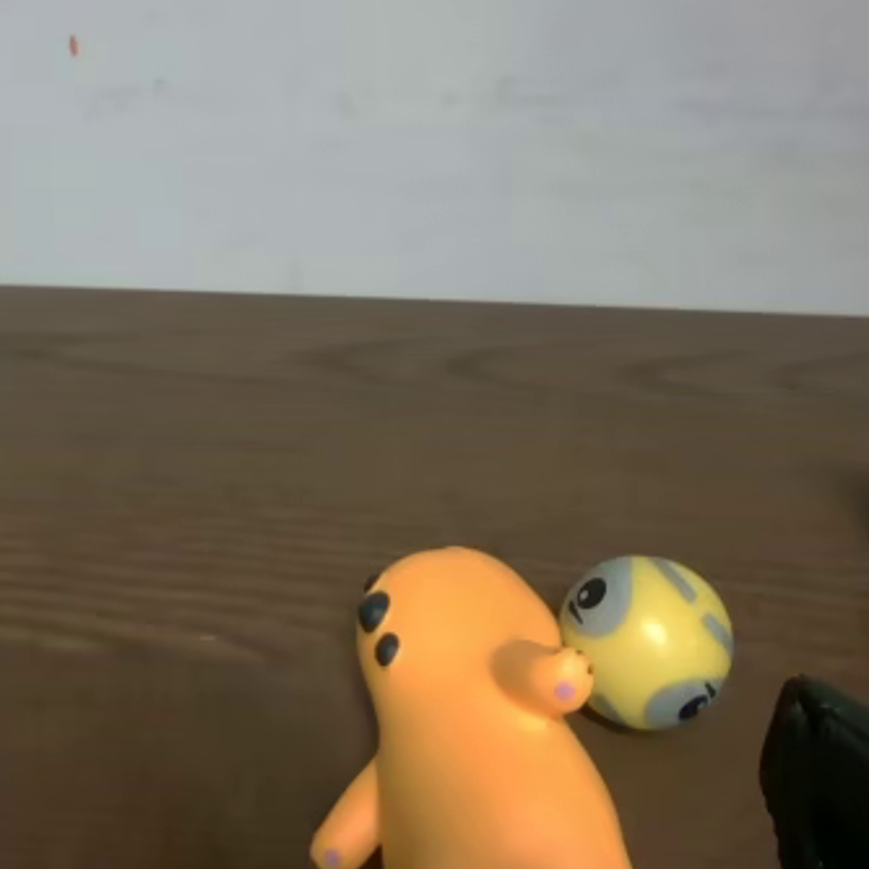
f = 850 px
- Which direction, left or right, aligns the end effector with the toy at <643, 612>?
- right
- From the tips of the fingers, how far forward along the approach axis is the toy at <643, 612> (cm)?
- approx. 15.5 centimeters
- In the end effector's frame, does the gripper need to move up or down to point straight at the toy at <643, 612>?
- down
